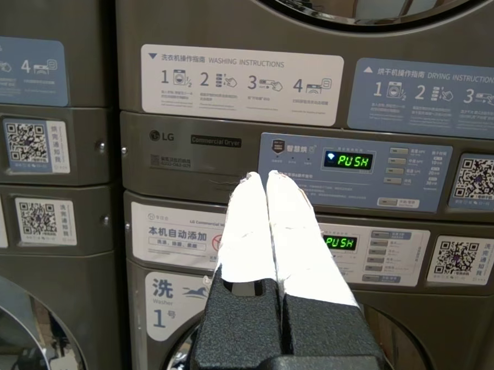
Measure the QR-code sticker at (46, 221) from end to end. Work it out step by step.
True size ≈ 9.6 cm
Edges: (18, 220), (74, 222)
Size in the image = √((74 − 18)² + (222 − 220)²) = 56 px
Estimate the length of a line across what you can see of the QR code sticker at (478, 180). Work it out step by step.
True size ≈ 6.3 cm
Edges: (477, 198), (481, 158)
Size in the image = √((481 − 477)² + (198 − 158)²) = 40 px
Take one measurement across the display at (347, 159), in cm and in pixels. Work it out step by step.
True size ≈ 7.1 cm
Edges: (324, 158), (372, 162)
Size in the image = √((372 − 324)² + (162 − 158)²) = 48 px
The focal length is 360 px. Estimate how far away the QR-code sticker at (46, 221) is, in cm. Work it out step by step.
Depth = focal length × true size ÷ size in the image = 360 × 9.6 ÷ 56 = 61.7 cm
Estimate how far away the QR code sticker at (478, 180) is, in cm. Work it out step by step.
Depth = focal length × true size ÷ size in the image = 360 × 6.3 ÷ 40 = 56.7 cm
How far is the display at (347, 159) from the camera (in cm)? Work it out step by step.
Depth = focal length × true size ÷ size in the image = 360 × 7.1 ÷ 48 = 53.2 cm
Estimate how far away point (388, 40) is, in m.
0.47
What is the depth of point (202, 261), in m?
0.61
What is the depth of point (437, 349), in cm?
66.7
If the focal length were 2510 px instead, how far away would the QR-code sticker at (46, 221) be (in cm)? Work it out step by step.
Depth = focal length × true size ÷ size in the image = 2510 × 9.6 ÷ 56 = 430.3 cm
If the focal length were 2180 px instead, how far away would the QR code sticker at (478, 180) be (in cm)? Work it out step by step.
Depth = focal length × true size ÷ size in the image = 2180 × 6.3 ÷ 40 = 343.4 cm
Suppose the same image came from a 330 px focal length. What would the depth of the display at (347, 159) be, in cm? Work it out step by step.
Depth = focal length × true size ÷ size in the image = 330 × 7.1 ÷ 48 = 48.8 cm
